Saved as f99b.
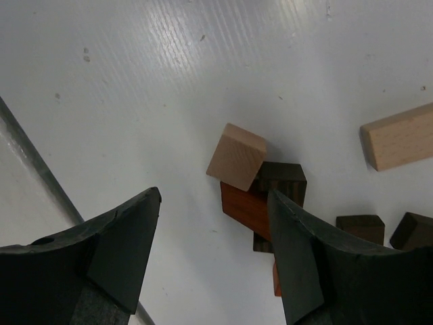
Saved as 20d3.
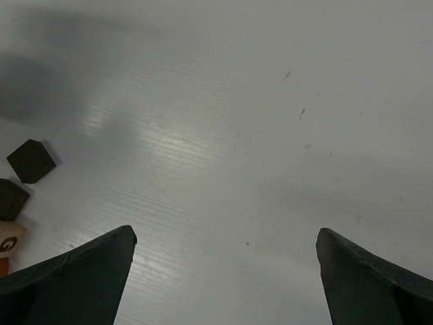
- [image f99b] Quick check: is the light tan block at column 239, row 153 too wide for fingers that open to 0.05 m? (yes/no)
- No.
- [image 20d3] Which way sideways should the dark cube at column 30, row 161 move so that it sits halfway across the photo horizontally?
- Right.
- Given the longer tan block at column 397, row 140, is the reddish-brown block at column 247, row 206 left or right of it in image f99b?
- Left.
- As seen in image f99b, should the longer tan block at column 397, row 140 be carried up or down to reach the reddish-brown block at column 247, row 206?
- Down.
